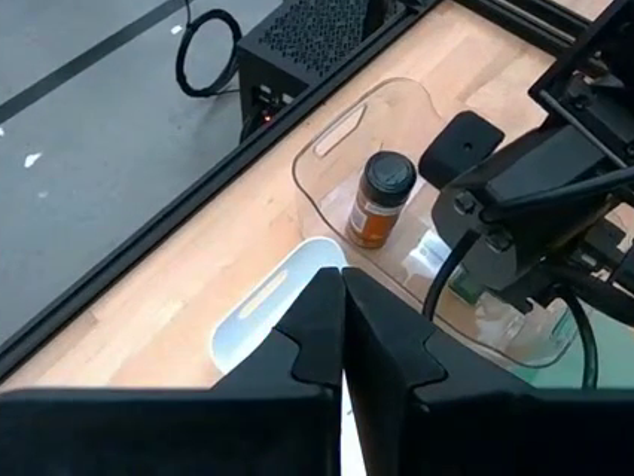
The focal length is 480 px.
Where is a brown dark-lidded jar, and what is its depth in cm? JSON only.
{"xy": [387, 179], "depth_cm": 40.6}
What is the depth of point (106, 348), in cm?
43.3
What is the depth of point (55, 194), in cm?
147.9
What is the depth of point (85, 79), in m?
1.700
